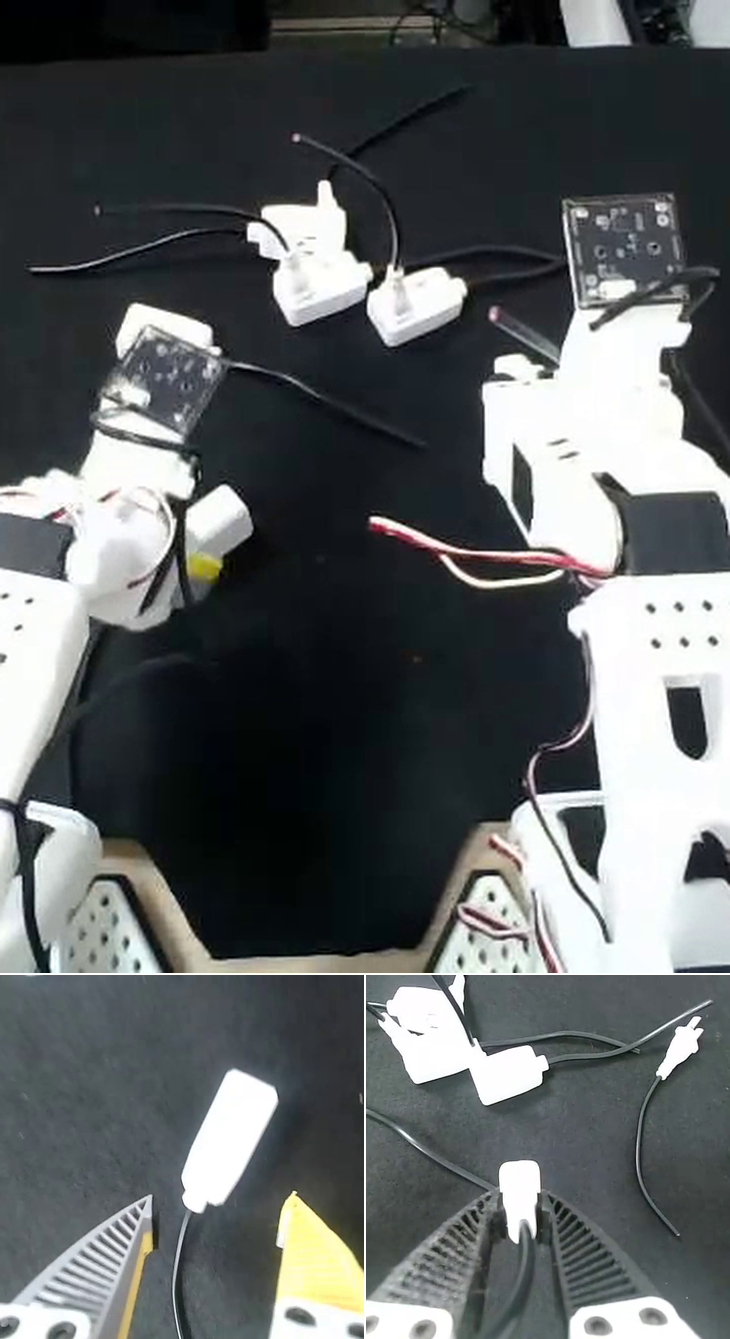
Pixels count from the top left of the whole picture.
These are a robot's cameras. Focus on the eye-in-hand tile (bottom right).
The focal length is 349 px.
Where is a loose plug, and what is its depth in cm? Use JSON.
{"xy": [682, 1044], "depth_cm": 26.0}
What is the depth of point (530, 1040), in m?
0.279
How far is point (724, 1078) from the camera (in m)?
0.266
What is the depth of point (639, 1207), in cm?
23.9
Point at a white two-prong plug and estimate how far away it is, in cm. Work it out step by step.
Pixel: (520, 1185)
Endpoints: (503, 1203), (537, 1200)
Size in pixels = sqrt((537 - 503)^2 + (1203 - 1200)^2) = 34 px
Physical size: about 1.2 cm
Distance = focal length * physical size / size in pixels = 349 * 1.2 / 34 = 12.3 cm
